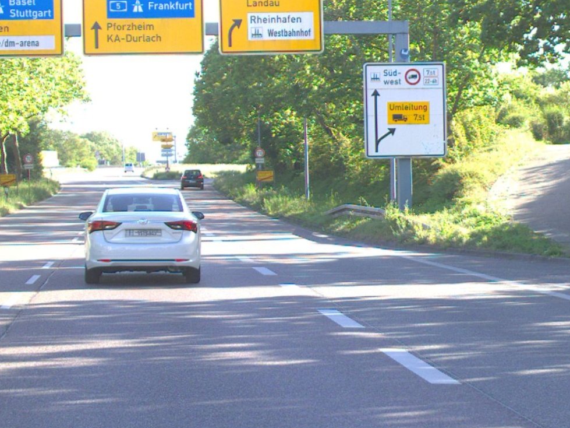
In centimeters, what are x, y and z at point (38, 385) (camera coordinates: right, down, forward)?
(-181, 125, 1475)

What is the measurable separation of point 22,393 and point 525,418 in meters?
3.58

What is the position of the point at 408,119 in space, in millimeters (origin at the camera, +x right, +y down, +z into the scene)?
(3595, -2738, 58132)

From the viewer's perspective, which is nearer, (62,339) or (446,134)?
(62,339)

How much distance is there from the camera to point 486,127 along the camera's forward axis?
66.7 meters

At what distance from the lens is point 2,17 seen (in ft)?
187

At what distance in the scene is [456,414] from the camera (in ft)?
42.9

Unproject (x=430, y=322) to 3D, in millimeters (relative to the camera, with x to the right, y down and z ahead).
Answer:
(1561, 1160, 21357)

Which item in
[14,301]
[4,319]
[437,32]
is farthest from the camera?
[437,32]

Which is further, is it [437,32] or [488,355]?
[437,32]

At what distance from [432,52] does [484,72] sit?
111 inches

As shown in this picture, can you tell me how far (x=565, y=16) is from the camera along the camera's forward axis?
4509cm

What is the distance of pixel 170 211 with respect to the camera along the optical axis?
96.4 feet

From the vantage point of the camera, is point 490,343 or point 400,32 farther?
point 400,32

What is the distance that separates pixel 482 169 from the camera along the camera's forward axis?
53122 mm

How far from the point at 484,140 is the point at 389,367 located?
48.9m

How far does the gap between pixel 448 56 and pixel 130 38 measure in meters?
9.23

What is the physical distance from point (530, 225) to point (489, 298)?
18.6 metres

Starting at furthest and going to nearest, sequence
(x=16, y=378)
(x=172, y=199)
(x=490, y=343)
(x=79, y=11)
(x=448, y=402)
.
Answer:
(x=79, y=11)
(x=172, y=199)
(x=490, y=343)
(x=16, y=378)
(x=448, y=402)

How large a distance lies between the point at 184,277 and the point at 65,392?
15871 mm

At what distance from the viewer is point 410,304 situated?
2443 cm

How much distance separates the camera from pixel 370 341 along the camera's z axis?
18870mm

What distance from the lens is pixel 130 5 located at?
57307 millimetres
